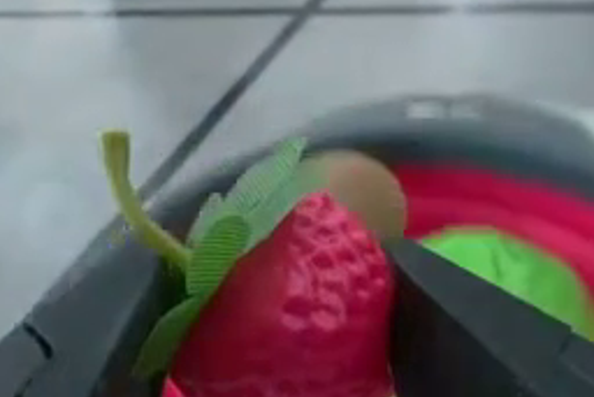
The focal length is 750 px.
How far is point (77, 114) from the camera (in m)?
2.637
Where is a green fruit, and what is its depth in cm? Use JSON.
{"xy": [490, 254], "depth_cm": 21.7}
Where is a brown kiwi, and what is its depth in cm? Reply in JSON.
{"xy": [363, 184], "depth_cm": 25.2}
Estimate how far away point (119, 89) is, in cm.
272.3
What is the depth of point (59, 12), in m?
3.517
